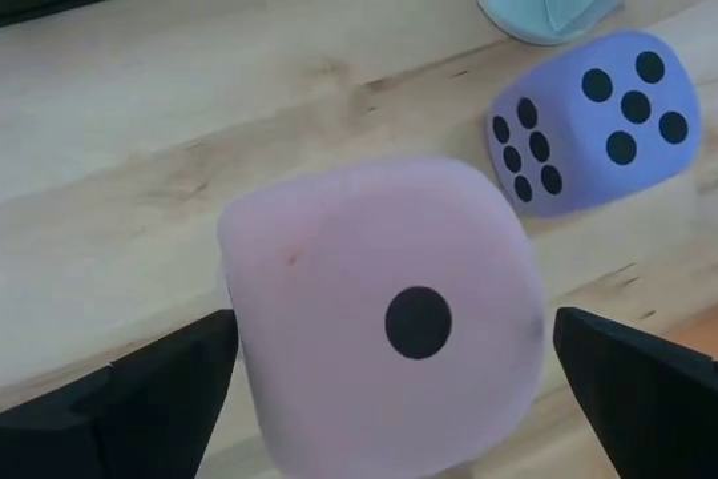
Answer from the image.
### From the camera's spot, on which side of the purple die located at 595,120 should I tell someone to look for the pink die located at 382,277, right or left?
left

### Name the side of the purple die located at 595,120 where the pink die located at 382,277 is, left or right.
left

